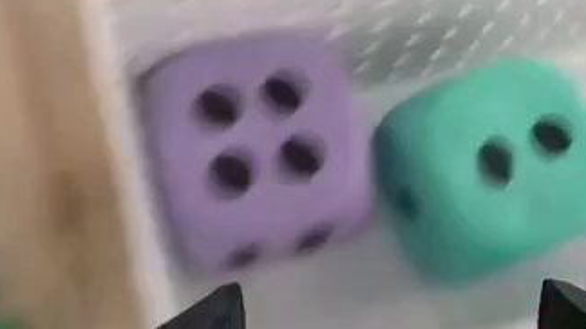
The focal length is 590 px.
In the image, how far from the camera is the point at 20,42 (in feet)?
1.058

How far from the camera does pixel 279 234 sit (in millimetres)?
213

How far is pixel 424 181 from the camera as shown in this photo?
23.1cm

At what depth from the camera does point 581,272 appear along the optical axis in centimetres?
29.9

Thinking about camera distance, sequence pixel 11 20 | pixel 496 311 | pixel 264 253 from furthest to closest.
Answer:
pixel 11 20 → pixel 496 311 → pixel 264 253

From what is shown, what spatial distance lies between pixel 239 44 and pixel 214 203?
0.201ft

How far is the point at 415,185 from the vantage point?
9.34 inches

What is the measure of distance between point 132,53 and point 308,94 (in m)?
0.064

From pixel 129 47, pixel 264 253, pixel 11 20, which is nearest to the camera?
pixel 129 47

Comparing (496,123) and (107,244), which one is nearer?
(496,123)

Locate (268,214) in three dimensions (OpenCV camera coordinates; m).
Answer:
(-0.008, 0.018, 0.214)

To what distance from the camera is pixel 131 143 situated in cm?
17.9

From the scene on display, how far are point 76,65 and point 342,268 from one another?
0.172 metres

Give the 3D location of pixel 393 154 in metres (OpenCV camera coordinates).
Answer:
(0.043, -0.004, 0.248)

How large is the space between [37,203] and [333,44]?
0.532 ft

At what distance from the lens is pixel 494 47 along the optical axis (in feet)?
1.010

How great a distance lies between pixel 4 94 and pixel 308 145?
17.7 centimetres

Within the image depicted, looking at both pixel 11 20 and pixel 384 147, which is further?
pixel 11 20

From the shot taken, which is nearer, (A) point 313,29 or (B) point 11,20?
(A) point 313,29

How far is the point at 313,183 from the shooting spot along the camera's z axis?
21.6cm

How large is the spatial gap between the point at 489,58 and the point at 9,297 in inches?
10.62

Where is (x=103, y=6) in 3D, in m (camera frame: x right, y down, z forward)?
(-0.058, -0.048, 0.194)

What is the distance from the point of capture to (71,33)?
32.6 centimetres
